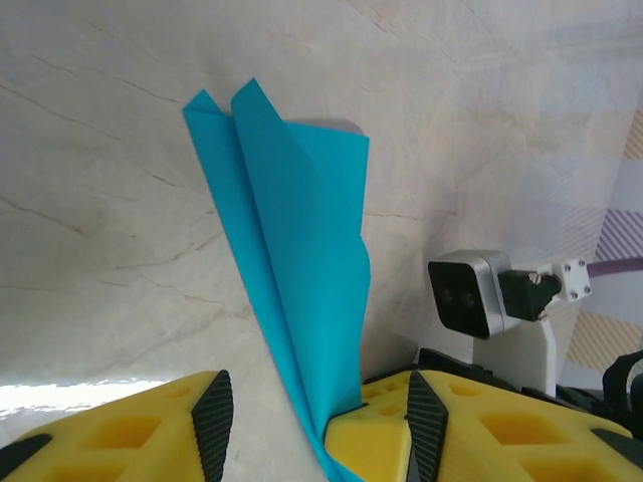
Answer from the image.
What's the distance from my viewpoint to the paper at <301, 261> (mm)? 149
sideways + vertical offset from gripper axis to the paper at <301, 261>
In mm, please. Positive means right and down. -6, -1
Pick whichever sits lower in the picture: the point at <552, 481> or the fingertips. the point at <552, 481>
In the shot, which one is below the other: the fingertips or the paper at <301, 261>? the fingertips
